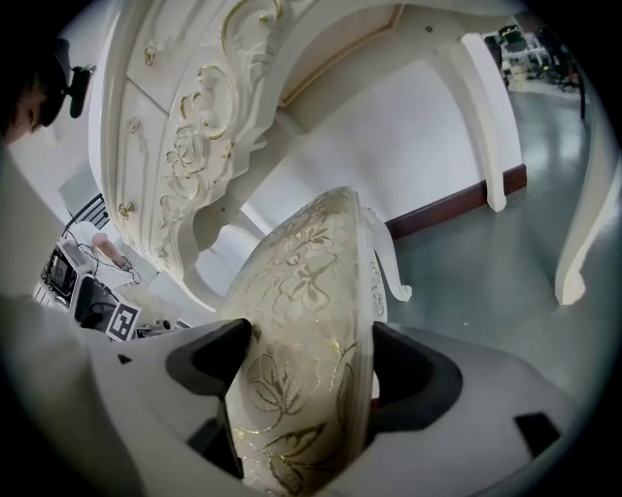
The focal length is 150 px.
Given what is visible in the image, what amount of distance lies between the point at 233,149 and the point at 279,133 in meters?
0.318

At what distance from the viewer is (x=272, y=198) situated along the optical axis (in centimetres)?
61.8

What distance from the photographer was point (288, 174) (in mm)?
521

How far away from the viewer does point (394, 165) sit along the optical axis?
0.401 metres

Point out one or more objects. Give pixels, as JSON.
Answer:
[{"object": "white stool leg", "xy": [388, 268]}, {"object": "cushion", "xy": [300, 388]}]

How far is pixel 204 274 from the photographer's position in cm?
103.1

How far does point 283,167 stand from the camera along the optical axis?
19.82 inches

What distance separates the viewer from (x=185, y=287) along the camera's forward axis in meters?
0.352

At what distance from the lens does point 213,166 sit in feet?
0.302

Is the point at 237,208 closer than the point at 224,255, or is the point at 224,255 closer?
the point at 237,208

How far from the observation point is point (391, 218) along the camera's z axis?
0.545m

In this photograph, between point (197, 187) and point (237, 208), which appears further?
point (237, 208)

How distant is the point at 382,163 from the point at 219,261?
130.2 cm

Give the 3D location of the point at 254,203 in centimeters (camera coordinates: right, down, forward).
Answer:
(-26.4, -22.6, 66.1)

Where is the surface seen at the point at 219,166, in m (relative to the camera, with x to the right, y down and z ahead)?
(-0.069, -0.064, 0.093)

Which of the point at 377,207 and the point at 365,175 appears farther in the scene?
the point at 377,207

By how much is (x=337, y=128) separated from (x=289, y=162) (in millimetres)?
205

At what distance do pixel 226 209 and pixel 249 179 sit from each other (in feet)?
0.467
